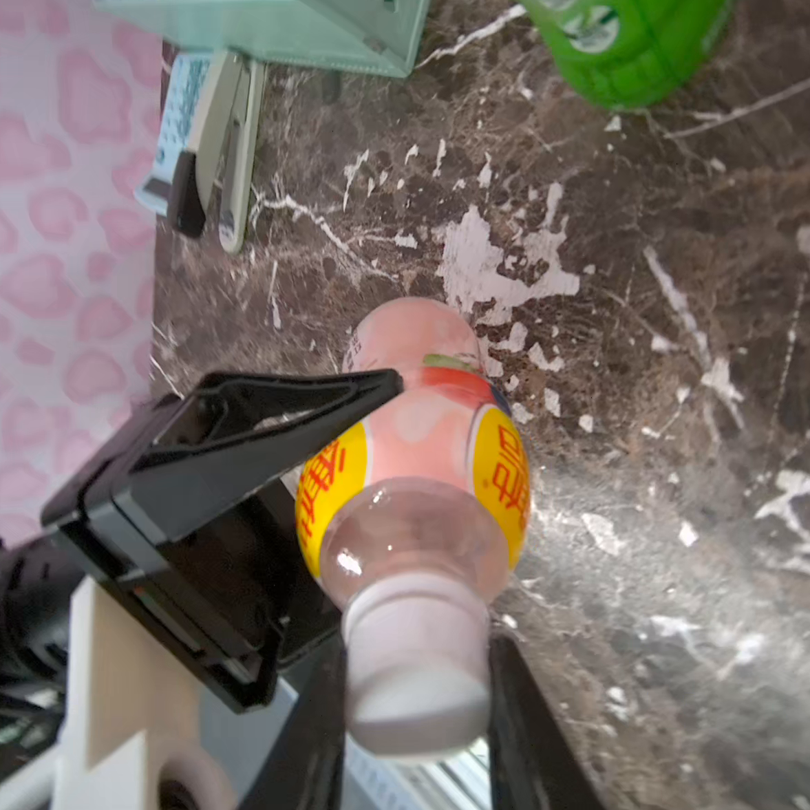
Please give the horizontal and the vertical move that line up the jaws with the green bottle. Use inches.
right 3.0 inches, up 4.8 inches
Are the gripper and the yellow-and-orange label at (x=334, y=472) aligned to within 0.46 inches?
no
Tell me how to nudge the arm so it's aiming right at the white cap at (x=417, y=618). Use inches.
left 0.0 inches, up 0.6 inches
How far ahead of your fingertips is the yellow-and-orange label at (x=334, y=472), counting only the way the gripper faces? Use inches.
1.6 inches
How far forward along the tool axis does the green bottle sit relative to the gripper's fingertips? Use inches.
5.7 inches
